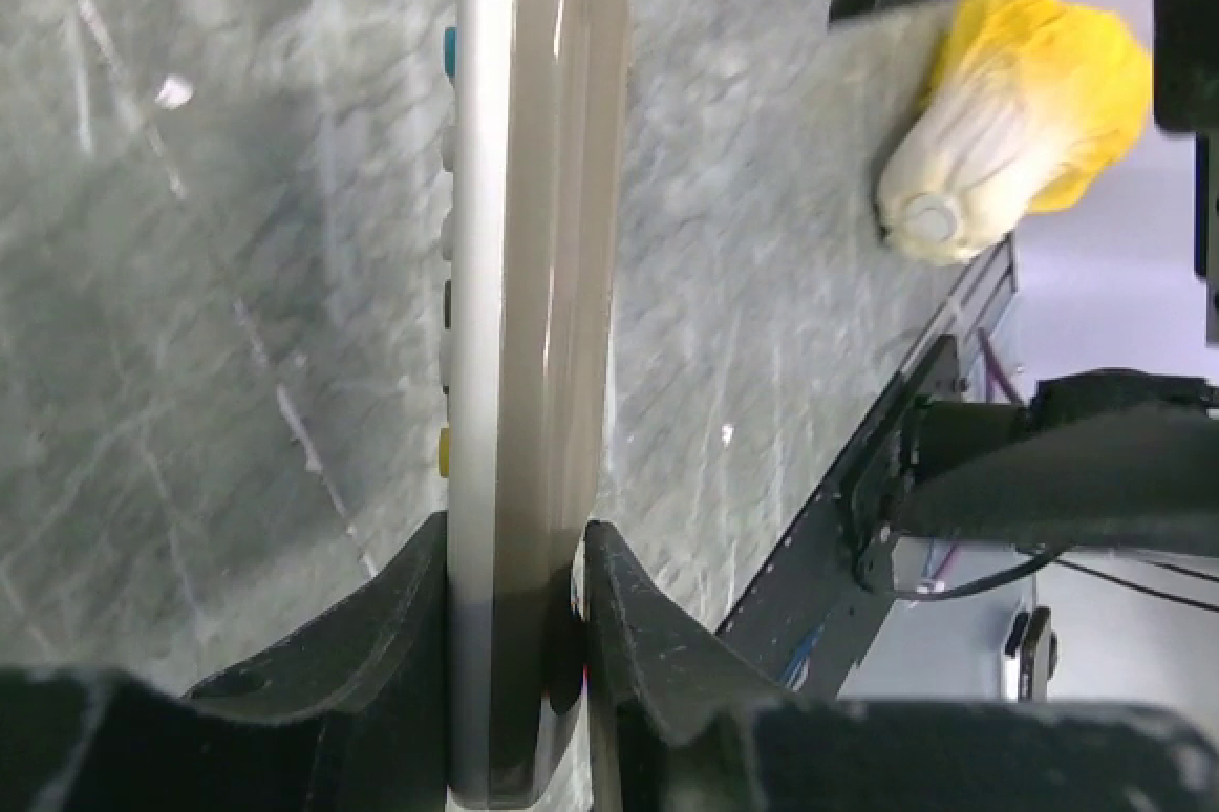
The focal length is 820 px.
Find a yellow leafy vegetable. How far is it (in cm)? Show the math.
Pixel: (1039, 89)
Opposite edges: (925, 95), (1097, 173)
Apparent span = sqrt((1097 - 925)^2 + (173 - 95)^2) = 189 px
True span: about 11.2 cm
Depth = focal length * true span / apparent span = 820 * 11.2 / 189 = 48.6 cm
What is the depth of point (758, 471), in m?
0.373
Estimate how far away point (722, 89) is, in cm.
32.8
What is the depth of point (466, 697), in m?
0.113
